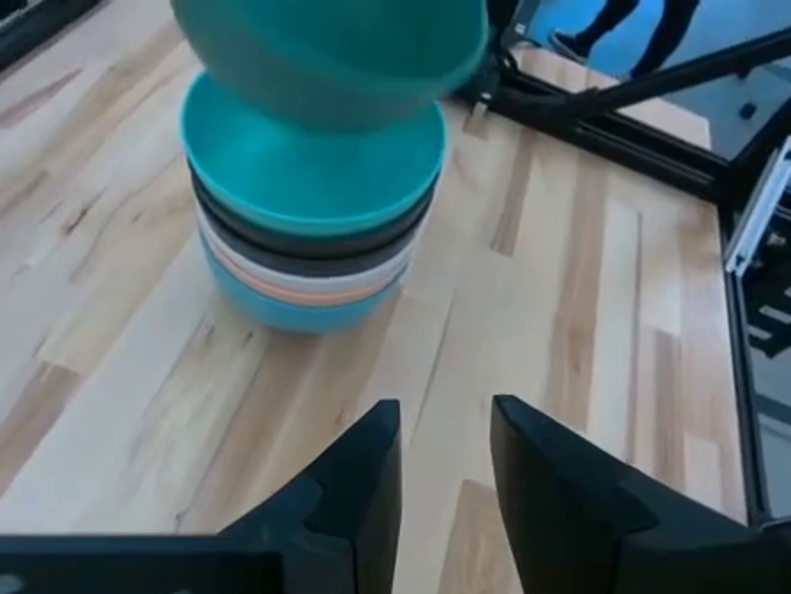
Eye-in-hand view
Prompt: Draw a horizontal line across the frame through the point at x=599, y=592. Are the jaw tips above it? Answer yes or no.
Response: yes

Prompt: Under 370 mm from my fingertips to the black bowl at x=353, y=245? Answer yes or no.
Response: yes

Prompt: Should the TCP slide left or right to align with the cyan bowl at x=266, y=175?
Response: left

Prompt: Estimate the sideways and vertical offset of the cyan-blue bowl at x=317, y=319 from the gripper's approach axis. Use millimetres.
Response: left by 58 mm and down by 66 mm

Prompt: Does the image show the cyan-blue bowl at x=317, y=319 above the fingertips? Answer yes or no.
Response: yes

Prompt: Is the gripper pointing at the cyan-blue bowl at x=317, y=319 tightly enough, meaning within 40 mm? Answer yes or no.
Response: no

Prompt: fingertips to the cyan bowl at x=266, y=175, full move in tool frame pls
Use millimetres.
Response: left by 78 mm, up by 26 mm and forward by 217 mm

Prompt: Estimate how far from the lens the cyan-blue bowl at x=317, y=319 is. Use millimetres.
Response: about 362 mm

